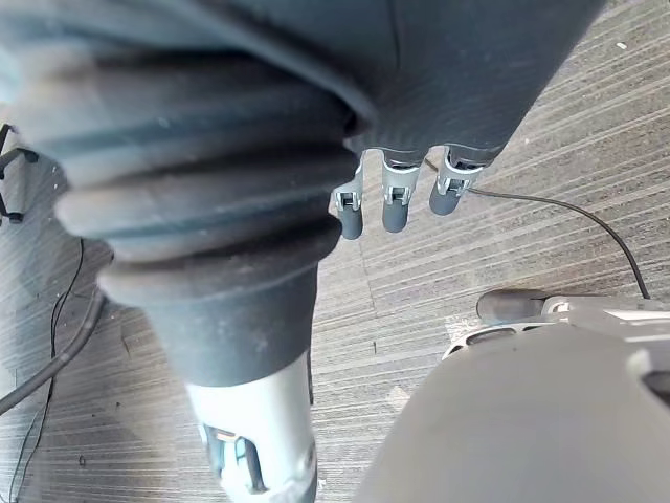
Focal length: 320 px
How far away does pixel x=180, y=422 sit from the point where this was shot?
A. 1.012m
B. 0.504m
A.
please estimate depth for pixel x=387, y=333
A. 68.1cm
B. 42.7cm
A.
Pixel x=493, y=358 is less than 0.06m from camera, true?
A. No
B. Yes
A.
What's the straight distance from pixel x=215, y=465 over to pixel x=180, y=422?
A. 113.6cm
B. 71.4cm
A.
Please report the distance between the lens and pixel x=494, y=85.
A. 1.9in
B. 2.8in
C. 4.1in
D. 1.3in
B.
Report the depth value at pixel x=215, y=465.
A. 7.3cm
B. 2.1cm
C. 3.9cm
A.
